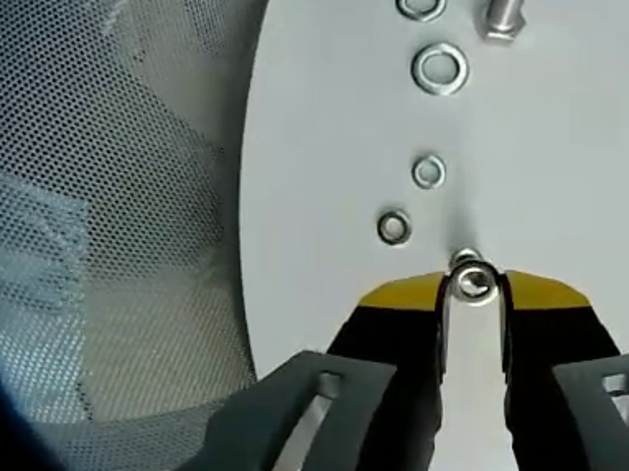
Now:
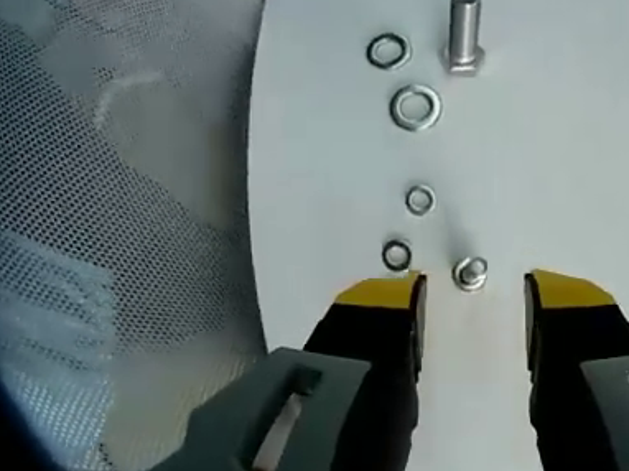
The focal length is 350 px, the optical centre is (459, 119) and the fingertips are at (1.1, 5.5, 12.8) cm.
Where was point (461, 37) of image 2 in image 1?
[505, 2]
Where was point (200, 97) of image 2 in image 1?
[211, 19]
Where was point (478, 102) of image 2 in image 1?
[508, 76]
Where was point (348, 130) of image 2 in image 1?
[362, 82]
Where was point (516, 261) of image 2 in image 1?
[517, 255]
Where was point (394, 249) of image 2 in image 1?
[391, 222]
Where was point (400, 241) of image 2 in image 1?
[399, 214]
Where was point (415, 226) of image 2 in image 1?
[418, 200]
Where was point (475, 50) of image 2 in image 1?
[516, 19]
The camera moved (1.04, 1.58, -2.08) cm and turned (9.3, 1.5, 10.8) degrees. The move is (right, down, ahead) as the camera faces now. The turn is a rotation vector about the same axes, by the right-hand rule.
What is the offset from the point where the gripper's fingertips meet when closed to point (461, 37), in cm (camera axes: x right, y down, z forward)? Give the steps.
Match in image 1: (505, 2)
Lens distortion: too large to triangulate
Depth by eye ≈ 22.9 cm
Right of the camera ≈ 0.2 cm
Down from the camera ≈ -5.5 cm
Offset = (right, down, depth) − fingertips = (0.2, -5.5, 22.9) − (1.1, 5.5, 12.8) = (-0.9, -11.0, 10.1) cm
Would closing now pinch that exact spot? no
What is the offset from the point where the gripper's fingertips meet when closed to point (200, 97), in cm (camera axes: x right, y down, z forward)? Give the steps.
Match in image 1: (211, 19)
Lens distortion: too large to triangulate
Depth by eye ≈ 23.0 cm
Right of the camera ≈ -21.5 cm
Down from the camera ≈ -1.8 cm
Offset = (right, down, depth) − fingertips = (-21.5, -1.8, 23.0) − (1.1, 5.5, 12.8) = (-22.6, -7.3, 10.2) cm
Would closing now pinch that exact spot? no
